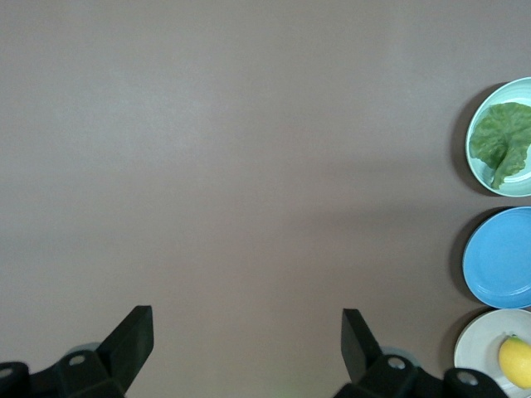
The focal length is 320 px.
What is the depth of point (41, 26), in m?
0.513
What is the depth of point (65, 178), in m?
0.562
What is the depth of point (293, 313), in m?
0.619
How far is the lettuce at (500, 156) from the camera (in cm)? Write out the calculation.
True size ≈ 13.8 cm
Edges: (500, 104), (500, 185)
Apparent size = 185 − 104 = 81 px
Distance from the camera = focal length × true size / apparent size = 320 × 13.8 / 81 = 54.5 cm
